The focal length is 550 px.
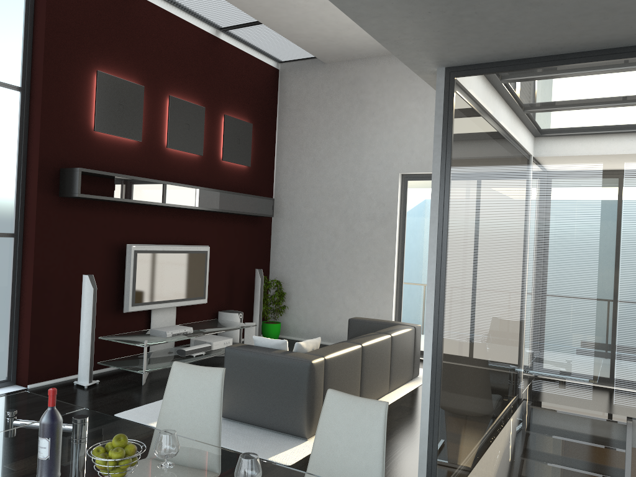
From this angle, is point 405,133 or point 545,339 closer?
point 545,339

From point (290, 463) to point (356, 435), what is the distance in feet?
6.07

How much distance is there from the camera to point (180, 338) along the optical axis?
644 centimetres

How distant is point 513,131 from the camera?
304cm

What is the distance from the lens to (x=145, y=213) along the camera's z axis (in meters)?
6.89

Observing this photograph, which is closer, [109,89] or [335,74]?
[109,89]

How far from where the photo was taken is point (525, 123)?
119 inches

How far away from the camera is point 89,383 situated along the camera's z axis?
19.0ft

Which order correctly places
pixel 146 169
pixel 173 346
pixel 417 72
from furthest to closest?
pixel 173 346, pixel 146 169, pixel 417 72

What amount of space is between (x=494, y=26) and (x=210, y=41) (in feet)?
19.6

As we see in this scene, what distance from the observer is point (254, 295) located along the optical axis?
835 centimetres

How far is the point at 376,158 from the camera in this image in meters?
8.39

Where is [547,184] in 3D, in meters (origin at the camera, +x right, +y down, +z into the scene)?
(1.23, -0.29, 2.95)

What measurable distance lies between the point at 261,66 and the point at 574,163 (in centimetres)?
684

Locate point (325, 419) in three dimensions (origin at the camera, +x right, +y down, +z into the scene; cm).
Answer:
(3, 82, 250)

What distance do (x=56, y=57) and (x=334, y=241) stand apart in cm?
464

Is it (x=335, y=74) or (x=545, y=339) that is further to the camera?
(x=335, y=74)

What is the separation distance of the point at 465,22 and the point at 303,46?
5.92 metres

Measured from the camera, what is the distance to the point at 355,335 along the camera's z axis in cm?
704

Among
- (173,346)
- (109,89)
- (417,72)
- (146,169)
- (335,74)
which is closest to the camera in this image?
(417,72)

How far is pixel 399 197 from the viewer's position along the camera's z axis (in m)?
8.23

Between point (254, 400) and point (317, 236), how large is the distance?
14.5 feet

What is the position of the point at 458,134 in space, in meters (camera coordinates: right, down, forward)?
(0.81, -0.60, 3.20)
